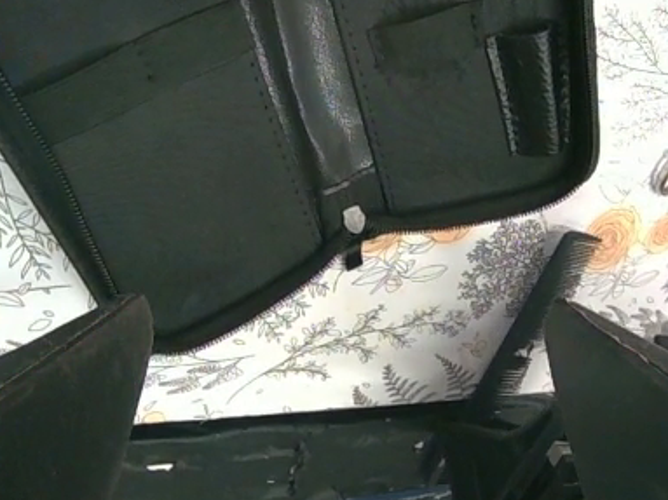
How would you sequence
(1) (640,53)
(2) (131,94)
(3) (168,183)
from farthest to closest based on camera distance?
(1) (640,53), (3) (168,183), (2) (131,94)

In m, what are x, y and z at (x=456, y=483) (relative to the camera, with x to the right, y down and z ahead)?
(0.067, 0.128, 0.375)

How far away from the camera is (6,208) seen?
0.246 m

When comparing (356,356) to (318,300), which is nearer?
(318,300)

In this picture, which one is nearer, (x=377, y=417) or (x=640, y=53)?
(x=640, y=53)

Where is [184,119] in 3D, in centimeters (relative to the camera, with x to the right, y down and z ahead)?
(-5.2, -4.6, 23.9)

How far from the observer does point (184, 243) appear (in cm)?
26.1

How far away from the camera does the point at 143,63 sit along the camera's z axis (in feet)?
0.733

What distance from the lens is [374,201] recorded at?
0.947 ft

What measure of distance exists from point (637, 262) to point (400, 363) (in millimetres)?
151

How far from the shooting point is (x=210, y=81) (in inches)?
9.33

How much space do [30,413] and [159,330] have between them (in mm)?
177

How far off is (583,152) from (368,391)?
0.540ft

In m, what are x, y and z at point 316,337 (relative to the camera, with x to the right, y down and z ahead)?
(-0.008, 0.041, 0.329)

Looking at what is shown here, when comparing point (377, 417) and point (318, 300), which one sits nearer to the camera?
point (318, 300)

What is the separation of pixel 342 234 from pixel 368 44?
0.081 meters

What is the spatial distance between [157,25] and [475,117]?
125 millimetres

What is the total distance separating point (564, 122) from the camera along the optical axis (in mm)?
269

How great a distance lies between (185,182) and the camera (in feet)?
0.822

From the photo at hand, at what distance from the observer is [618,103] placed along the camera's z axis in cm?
32.1

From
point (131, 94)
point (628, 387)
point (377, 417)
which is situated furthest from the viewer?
point (377, 417)

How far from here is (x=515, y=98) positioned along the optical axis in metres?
0.262

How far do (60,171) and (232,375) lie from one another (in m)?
0.136
